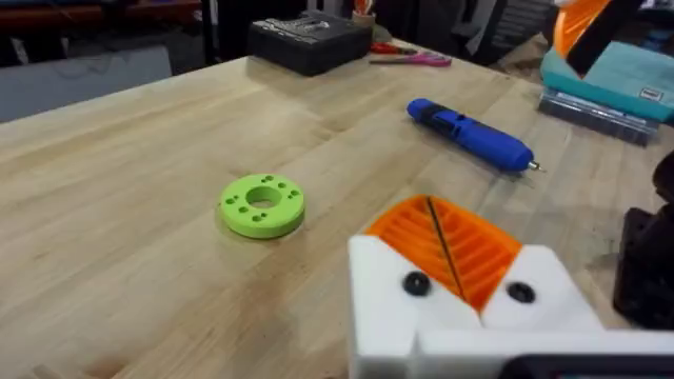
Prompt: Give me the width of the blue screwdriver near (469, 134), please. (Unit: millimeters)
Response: My estimate is 43 mm.

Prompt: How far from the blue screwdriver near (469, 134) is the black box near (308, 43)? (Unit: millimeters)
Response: Roughly 341 mm.

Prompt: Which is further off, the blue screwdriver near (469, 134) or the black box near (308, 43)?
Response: It would be the black box.

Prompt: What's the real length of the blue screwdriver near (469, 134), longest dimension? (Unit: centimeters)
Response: Best guess, 21 cm.

